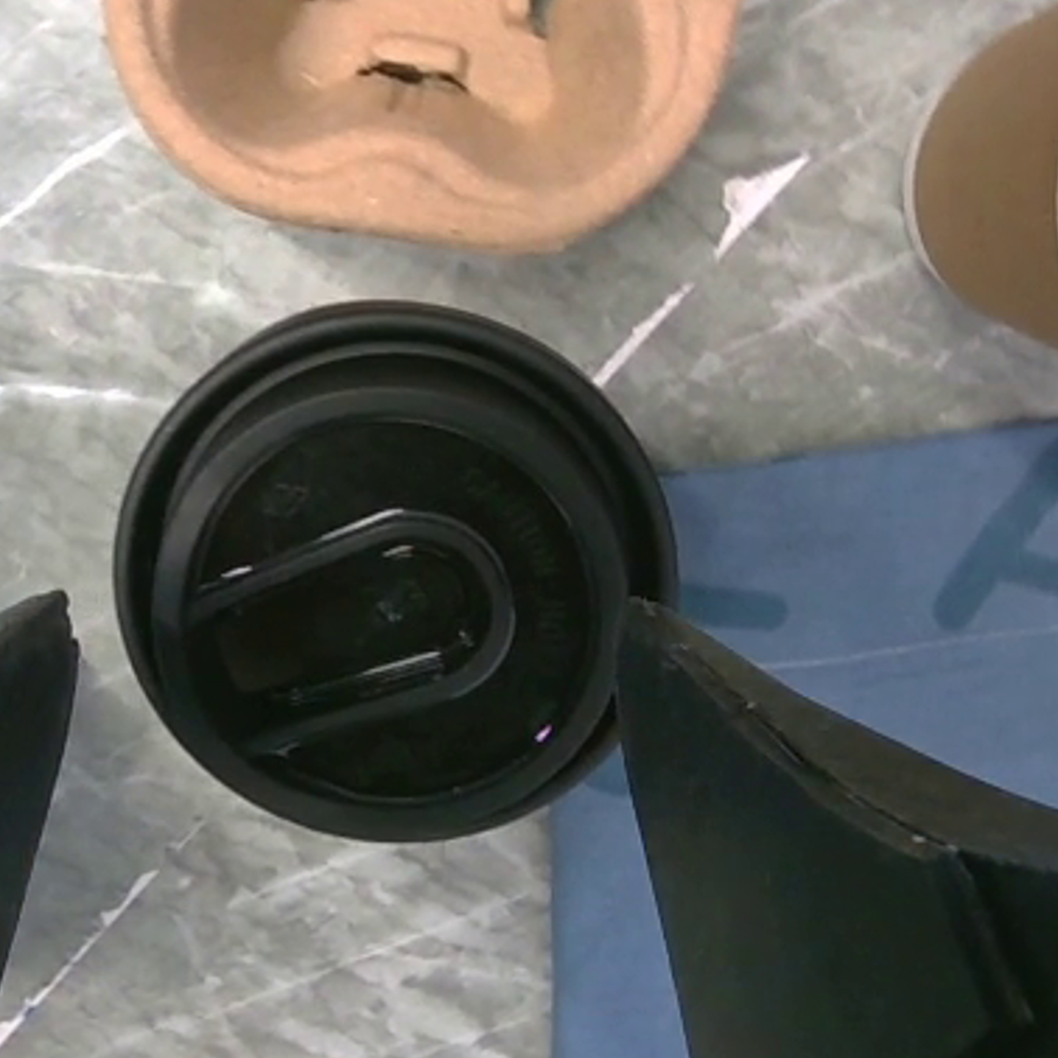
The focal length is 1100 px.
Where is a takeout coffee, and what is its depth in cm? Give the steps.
Pixel: (384, 566)
Endpoints: (285, 819), (487, 324)
Size in pixels = √((487 - 285)² + (819 - 324)²) = 535 px
True size ≈ 8.2 cm
Distance = focal length · true size / size in pixels = 1100 · 8.2 / 535 = 16.9 cm
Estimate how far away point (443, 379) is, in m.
0.16
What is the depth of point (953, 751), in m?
0.26
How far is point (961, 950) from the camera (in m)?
0.06
